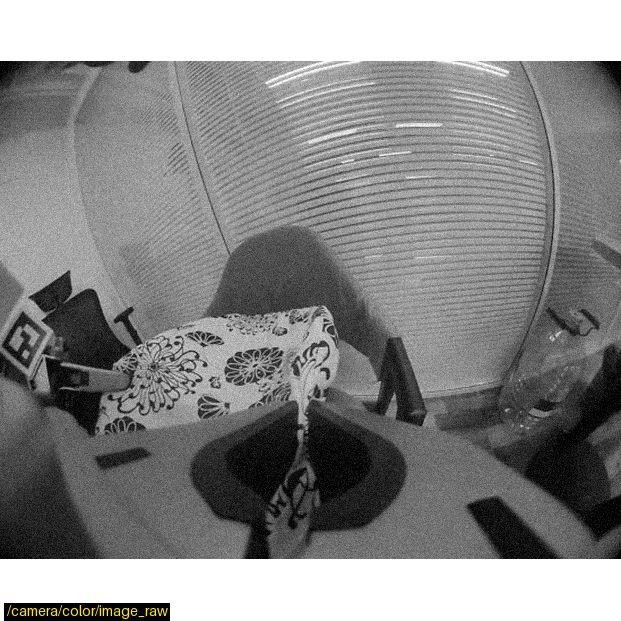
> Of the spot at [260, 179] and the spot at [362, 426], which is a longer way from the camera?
The spot at [260, 179].
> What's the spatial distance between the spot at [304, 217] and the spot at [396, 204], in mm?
245 mm.
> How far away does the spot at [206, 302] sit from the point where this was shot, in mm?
682 mm.
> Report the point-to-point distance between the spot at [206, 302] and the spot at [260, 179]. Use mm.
534 mm.
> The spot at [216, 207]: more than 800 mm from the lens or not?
No.
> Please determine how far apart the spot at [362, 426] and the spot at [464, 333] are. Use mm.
701 mm.
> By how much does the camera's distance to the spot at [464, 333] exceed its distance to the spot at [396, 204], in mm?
129 mm.
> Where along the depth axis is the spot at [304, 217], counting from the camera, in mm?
448 mm.
